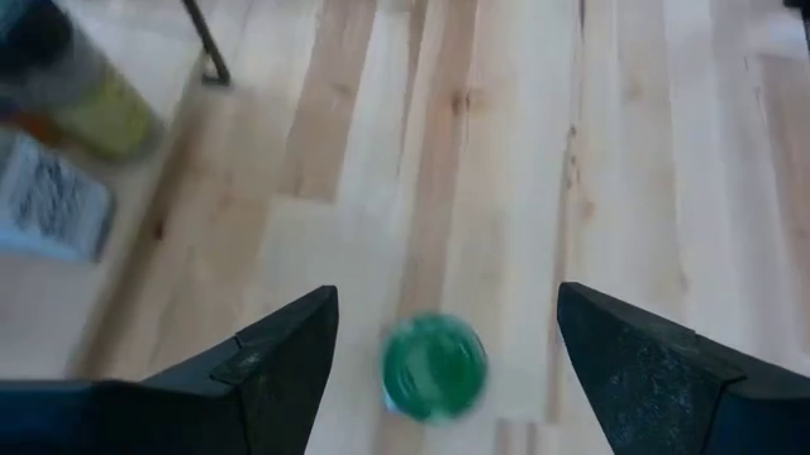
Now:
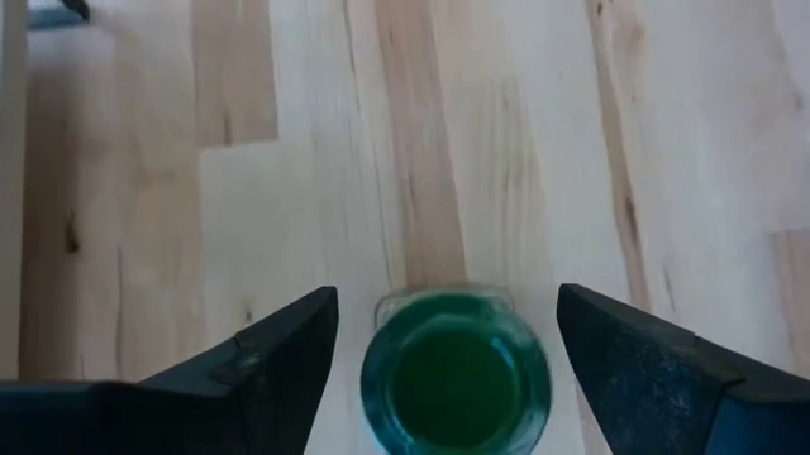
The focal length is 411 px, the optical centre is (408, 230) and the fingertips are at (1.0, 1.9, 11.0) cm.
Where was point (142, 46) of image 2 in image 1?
[258, 113]
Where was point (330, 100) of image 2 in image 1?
[376, 190]
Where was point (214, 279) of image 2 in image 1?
[255, 289]
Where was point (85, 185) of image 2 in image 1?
[184, 193]
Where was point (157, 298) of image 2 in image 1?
[207, 292]
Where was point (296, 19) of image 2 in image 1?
[371, 125]
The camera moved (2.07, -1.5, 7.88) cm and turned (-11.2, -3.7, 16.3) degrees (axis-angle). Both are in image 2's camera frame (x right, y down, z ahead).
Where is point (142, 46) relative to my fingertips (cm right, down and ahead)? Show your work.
In image 1: (258, 113)
Lens distortion: small
With the camera's turn undone = (258, 113) rotated by (11.2, 3.7, -16.3) degrees = (239, 72)
Parallax in x = 239 - 142 = 97 px
Pixels from centre = 239 - 408 = -169 px
Depth = (focal length * move right - pixels from centre * move ahead) / parallax = (411 * 2.07 - (-169) * 7.88) / 97 = (850.77 - (-1331.72)) / 97 = 2182.49 / 97 = 22.5 cm
Right of the camera ~ -14.8 cm
Down from the camera ~ -10.3 cm
Offset = (right, down, depth) - fingertips = (-14.8, -10.3, 22.5) - (1.0, 1.9, 11.0) = (-15.8, -12.2, 11.5) cm
If I closed now, would that point be between the fingertips? no
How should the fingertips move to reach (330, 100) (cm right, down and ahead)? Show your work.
In image 1: (376, 190)
Lens distortion: small
With the camera's turn undone = (376, 190) rotated by (11.2, 3.7, -16.3) degrees = (380, 115)
Parallax in x = 380 - 330 = 50 px
Pixels from centre = 380 - 408 = -28 px
Depth = (focal length * move right - pixels from centre * move ahead) / parallax = (411 * 2.07 - (-28) * 7.88) / 50 = (850.77 - (-220.64)) / 50 = 1071.41 / 50 = 21.4 cm
Right of the camera = (x - centre x) * depth / focal length = (330 - 408) * 21.4 / 411 = -4.1 cm
Down from the camera = (y - centre y) * depth / focal length = (100 - 230) * 21.4 / 411 = -6.8 cm
Offset = (right, down, depth) - fingertips = (-4.1, -6.8, 21.4) - (1.0, 1.9, 11.0) = (-5.1, -8.7, 10.4) cm
If I closed now, would that point be between the fingertips? no
